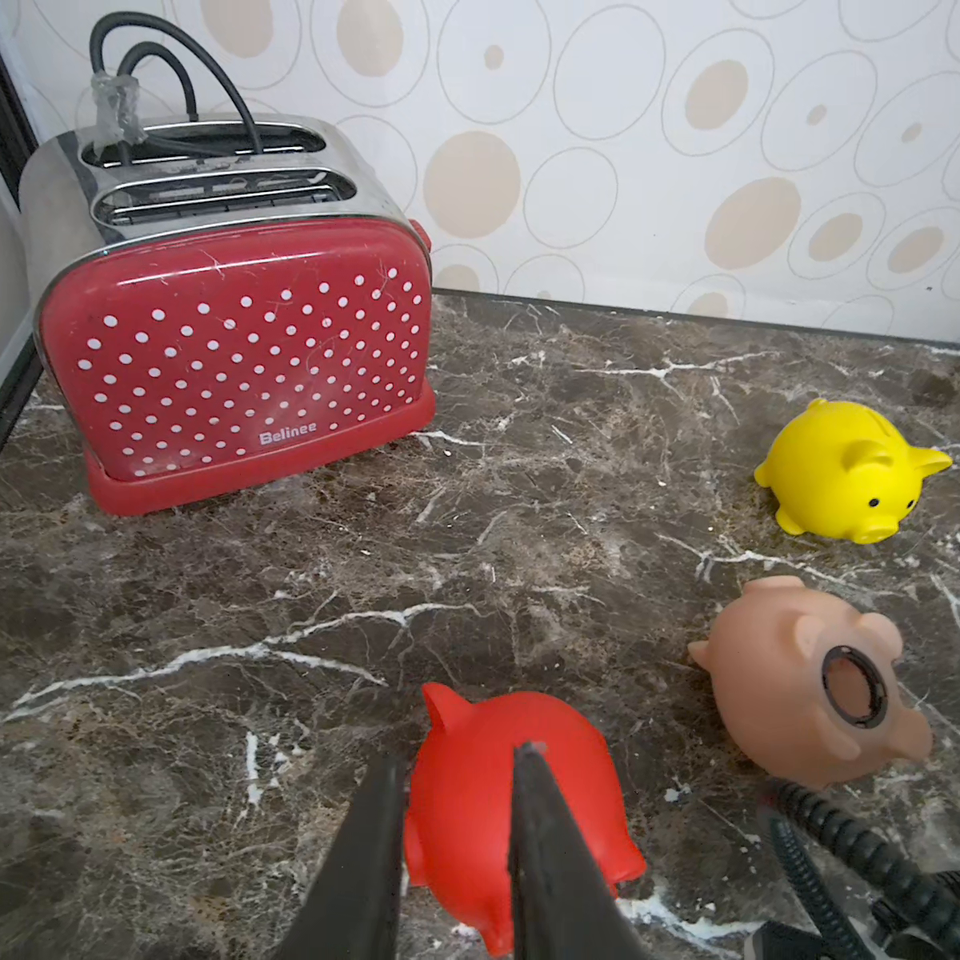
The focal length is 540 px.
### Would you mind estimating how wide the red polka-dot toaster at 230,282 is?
9.2 inches

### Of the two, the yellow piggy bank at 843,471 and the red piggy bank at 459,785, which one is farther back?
The yellow piggy bank

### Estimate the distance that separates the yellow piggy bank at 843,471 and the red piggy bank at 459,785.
15.3 inches

